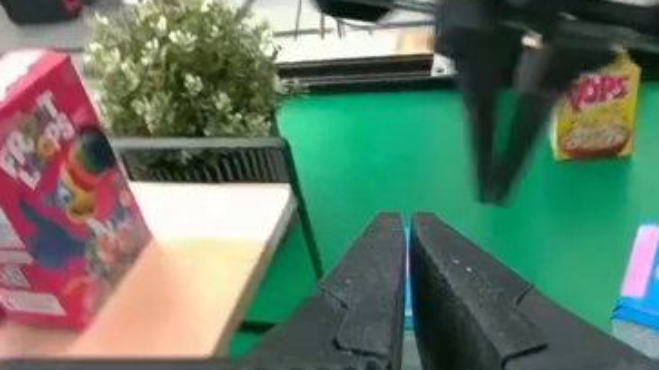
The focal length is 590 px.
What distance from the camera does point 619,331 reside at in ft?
0.954

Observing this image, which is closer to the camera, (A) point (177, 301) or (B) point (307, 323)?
(B) point (307, 323)

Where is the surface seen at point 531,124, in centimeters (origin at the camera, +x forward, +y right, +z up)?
(24.0, 8.4, 2.5)

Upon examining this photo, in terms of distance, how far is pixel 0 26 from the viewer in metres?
3.867

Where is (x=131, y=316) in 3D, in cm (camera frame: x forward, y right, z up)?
(30.8, -10.0, -6.6)

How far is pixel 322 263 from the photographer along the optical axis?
51.8 cm

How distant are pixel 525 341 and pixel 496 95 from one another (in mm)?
194

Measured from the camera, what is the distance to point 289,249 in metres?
0.543

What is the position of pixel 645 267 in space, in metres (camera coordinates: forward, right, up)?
(0.298, 0.161, -0.042)

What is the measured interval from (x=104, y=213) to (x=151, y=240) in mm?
43

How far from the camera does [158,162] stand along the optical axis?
0.411 meters

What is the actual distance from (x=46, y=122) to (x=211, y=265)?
111 mm

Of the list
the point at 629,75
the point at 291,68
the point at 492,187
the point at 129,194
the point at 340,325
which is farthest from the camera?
the point at 291,68

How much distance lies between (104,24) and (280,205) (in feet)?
0.740

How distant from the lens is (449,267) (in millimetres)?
81

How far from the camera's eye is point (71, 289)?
295mm

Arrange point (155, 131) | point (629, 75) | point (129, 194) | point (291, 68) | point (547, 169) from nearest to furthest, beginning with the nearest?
point (129, 194) → point (155, 131) → point (629, 75) → point (547, 169) → point (291, 68)

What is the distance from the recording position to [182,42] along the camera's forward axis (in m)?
0.424

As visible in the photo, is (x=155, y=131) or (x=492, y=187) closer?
(x=492, y=187)

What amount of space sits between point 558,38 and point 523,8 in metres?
0.018

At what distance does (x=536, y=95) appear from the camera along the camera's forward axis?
236 millimetres

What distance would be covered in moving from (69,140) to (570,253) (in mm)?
380
